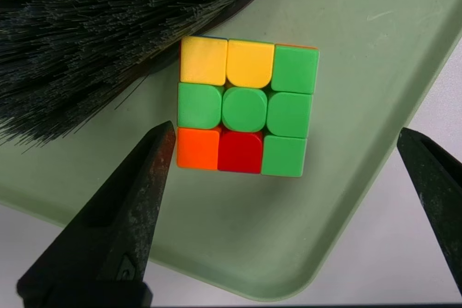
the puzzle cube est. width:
5.4 cm
